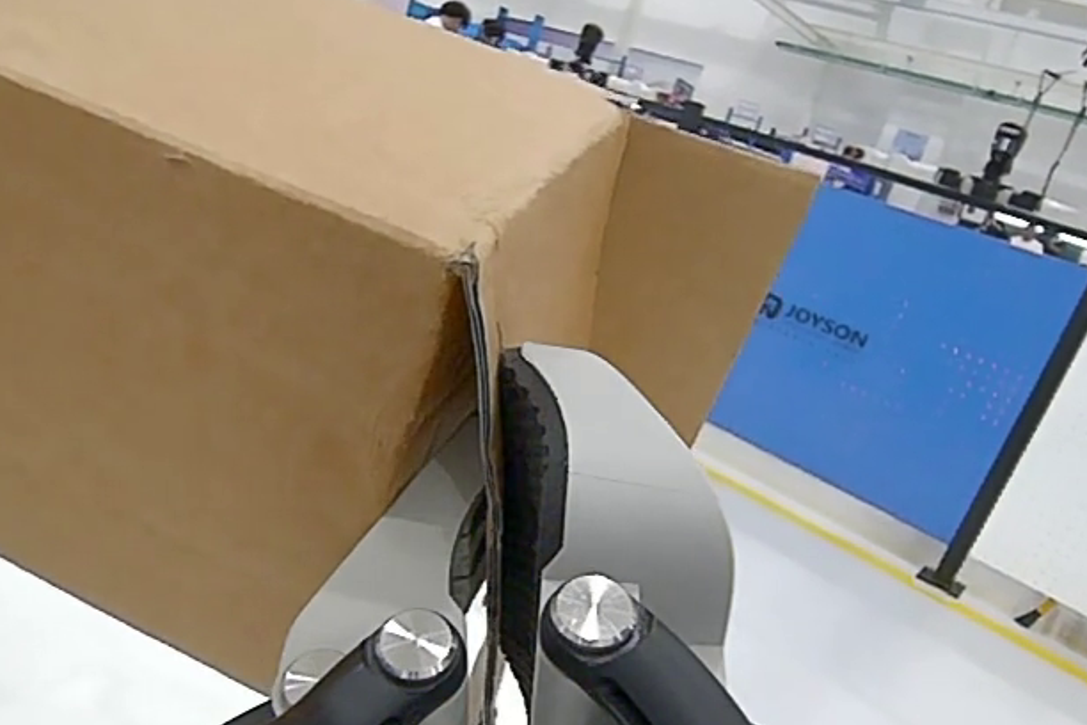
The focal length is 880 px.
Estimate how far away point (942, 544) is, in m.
2.693
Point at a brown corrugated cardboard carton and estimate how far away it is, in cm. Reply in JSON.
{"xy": [158, 322], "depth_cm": 11.0}
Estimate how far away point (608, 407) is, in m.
0.099
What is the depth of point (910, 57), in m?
5.101
